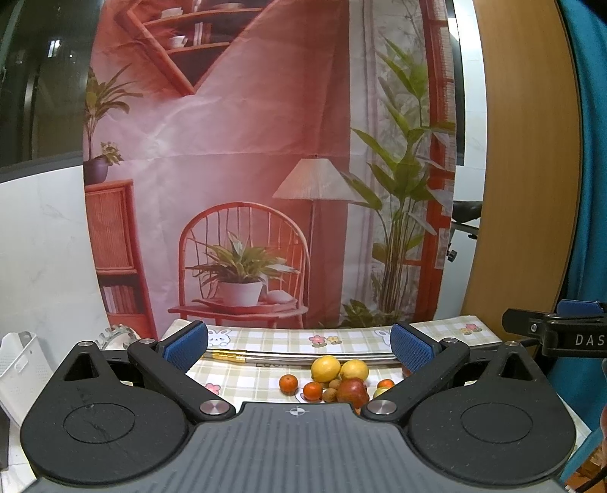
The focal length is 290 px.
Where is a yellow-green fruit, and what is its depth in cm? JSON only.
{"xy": [325, 368], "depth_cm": 53.5}
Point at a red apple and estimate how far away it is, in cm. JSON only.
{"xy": [353, 389], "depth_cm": 46.4}
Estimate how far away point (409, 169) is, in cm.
82.0
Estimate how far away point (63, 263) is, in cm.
96.1
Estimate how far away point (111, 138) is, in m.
0.681
